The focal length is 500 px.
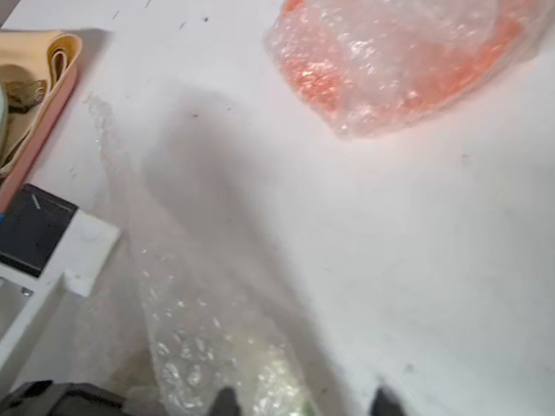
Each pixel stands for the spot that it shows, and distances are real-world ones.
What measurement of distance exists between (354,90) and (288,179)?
68 millimetres

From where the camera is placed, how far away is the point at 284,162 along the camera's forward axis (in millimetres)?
303

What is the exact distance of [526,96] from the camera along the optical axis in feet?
0.792

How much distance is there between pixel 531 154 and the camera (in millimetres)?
231

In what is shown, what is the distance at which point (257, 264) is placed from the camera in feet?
0.942

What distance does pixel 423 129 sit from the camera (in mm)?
263

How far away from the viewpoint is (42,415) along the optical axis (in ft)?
0.617

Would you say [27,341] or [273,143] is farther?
[273,143]

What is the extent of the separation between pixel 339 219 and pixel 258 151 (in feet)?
0.249

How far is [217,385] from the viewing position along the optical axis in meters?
0.240

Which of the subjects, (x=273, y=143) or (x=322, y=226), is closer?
(x=322, y=226)

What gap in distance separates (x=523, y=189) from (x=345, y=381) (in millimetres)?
117

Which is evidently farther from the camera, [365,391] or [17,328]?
[365,391]

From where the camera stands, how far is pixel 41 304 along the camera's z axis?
0.215m

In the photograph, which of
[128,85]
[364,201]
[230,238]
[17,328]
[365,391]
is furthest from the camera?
[128,85]

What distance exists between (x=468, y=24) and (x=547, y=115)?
0.057 meters

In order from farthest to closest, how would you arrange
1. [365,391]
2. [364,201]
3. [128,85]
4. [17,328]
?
[128,85], [364,201], [365,391], [17,328]

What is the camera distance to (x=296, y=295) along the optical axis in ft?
0.883

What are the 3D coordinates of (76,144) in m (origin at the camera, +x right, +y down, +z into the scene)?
(-0.165, -0.051, 0.417)

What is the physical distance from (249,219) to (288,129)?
57 millimetres

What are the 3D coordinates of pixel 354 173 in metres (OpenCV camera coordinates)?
(0.043, -0.019, 0.276)

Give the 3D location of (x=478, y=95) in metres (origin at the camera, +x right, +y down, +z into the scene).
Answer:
(0.106, -0.056, 0.254)

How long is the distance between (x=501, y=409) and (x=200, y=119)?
0.244 meters
